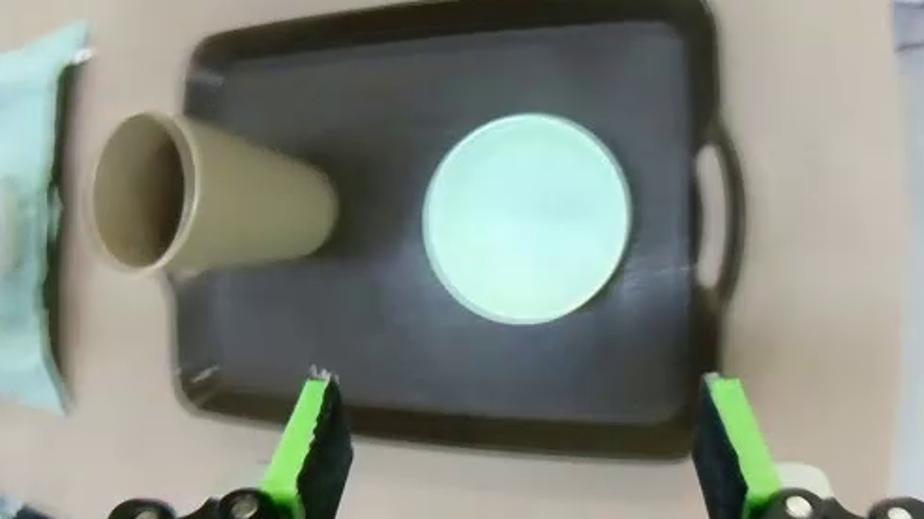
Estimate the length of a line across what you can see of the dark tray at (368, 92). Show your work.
Real size ≈ 28.7 cm
Edge pixels: (442, 440), (456, 0)
Apparent size = sqrt((456 - 442)^2 + (440 - 0)^2) = 440 px
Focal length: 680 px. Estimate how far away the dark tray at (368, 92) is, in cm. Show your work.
Depth = focal length * real size / apparent size = 680 * 28.7 / 440 = 44.4 cm
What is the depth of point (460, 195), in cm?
38.9
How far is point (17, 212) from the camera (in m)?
0.555
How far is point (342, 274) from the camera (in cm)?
46.4
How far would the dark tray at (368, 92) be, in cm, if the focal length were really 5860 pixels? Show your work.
Depth = focal length * real size / apparent size = 5860 * 28.7 / 440 = 382.2 cm
